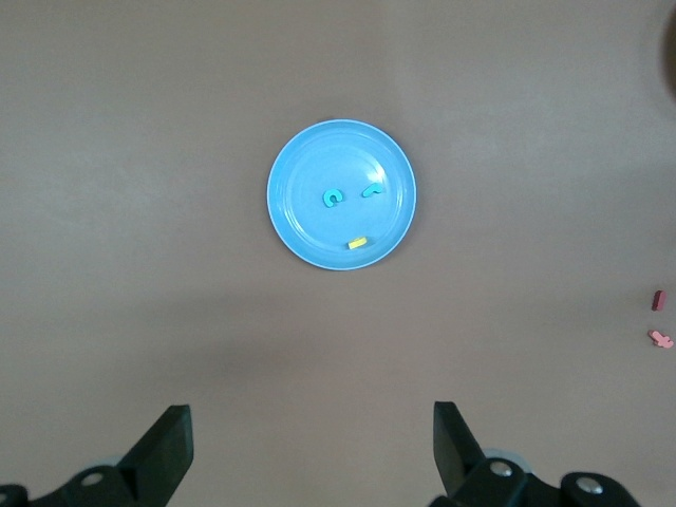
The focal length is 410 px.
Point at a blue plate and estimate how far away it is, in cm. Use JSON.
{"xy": [341, 184], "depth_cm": 55.7}
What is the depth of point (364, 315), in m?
0.584
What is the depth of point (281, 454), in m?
0.616
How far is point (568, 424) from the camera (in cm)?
59.7
